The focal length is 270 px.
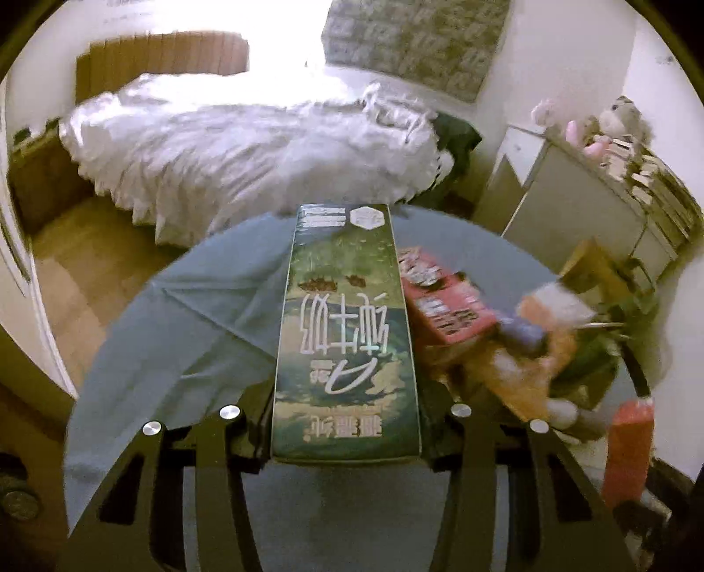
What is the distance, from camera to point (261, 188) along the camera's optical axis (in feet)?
1.31

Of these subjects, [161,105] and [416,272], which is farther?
[161,105]

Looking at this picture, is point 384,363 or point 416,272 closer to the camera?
point 384,363

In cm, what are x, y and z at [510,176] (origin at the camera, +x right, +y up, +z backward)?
(72.5, 52.2, -95.7)

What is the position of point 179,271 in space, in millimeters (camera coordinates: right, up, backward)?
(-112, 15, -157)

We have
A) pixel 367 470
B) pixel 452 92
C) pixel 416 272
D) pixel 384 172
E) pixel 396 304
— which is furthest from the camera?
pixel 452 92

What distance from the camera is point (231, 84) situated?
1298 mm

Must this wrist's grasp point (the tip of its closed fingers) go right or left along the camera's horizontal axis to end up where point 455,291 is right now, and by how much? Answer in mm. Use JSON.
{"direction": "right", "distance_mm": 61}

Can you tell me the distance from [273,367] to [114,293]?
38.86 inches

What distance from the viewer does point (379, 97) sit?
48.83 inches

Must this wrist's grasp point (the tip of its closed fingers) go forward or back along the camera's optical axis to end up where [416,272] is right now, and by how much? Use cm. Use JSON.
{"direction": "forward", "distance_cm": 2.1}

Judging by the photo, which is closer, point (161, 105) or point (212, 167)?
point (212, 167)

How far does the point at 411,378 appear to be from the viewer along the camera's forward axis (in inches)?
2.93

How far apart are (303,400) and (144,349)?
112mm

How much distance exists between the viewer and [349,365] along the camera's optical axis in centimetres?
7.6

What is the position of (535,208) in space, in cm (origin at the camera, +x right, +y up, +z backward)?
(49.6, 22.5, -56.1)

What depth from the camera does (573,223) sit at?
51.2 cm

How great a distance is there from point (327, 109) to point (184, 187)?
1110 millimetres

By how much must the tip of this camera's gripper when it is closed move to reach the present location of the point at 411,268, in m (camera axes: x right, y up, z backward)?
(0.038, 0.050, -0.025)

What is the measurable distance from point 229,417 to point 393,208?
10.67 inches

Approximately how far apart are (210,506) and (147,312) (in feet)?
0.46

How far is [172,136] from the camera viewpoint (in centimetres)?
63.2

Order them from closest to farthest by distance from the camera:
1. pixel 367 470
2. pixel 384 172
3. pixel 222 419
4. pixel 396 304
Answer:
pixel 222 419
pixel 396 304
pixel 367 470
pixel 384 172

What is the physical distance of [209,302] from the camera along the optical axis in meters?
0.15

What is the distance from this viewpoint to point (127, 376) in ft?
0.34

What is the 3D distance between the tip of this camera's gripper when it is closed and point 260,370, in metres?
0.05

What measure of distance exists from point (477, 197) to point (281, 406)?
6.378ft
